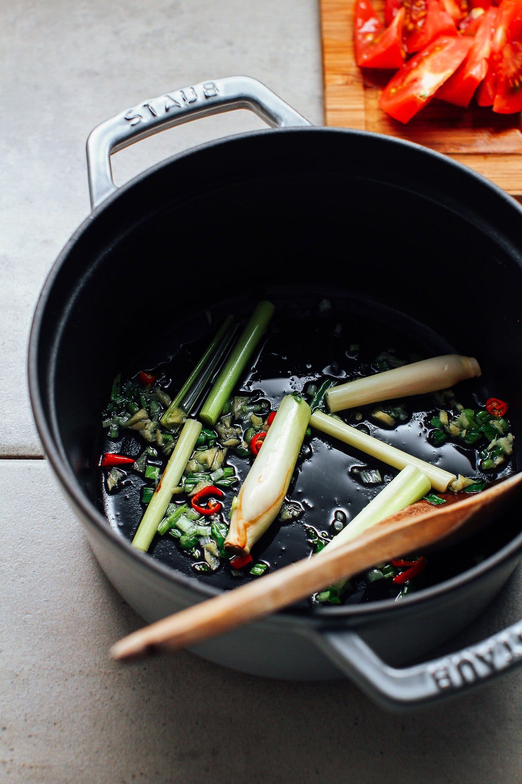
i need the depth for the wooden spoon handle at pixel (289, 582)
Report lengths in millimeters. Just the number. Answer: 369
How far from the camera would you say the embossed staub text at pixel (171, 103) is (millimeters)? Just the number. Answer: 484
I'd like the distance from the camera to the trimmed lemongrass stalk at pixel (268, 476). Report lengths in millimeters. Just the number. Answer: 489
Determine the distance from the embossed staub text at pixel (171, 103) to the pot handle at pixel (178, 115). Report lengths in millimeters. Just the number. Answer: 6
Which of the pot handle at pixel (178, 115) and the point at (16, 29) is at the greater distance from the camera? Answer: point at (16, 29)
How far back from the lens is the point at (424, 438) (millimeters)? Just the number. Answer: 524
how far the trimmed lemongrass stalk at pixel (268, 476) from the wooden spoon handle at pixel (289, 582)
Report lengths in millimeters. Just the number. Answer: 124
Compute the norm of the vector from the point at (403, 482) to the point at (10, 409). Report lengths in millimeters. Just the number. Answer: 222
